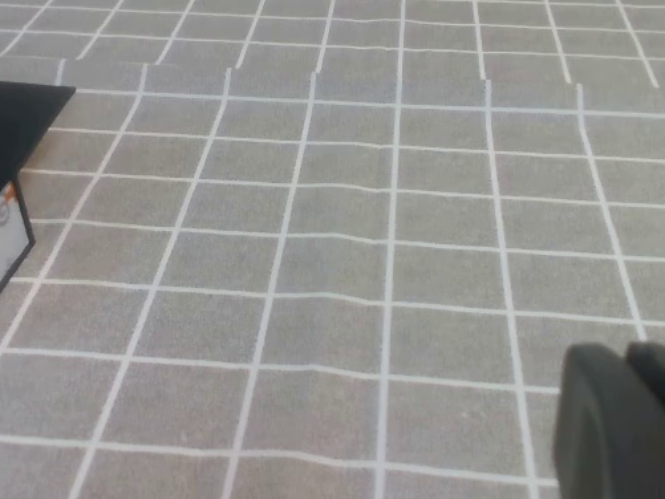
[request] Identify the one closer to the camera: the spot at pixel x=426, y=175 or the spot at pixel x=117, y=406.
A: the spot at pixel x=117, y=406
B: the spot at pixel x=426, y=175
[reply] A
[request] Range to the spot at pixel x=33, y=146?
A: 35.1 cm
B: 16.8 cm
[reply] A
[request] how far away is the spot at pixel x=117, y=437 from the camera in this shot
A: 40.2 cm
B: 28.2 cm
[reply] B
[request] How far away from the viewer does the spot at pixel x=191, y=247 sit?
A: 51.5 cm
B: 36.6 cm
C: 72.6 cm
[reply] B
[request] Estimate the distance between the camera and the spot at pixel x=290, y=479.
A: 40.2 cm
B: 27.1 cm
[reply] B
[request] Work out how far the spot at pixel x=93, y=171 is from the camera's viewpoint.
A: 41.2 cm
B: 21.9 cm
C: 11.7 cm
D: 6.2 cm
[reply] A
